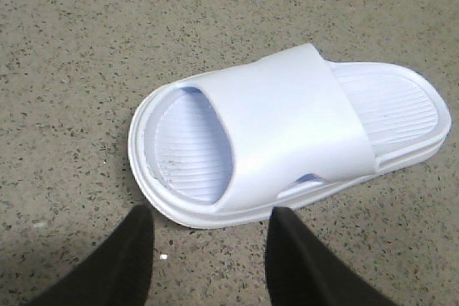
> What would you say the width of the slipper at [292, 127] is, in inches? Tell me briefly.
Maybe 3.6 inches.
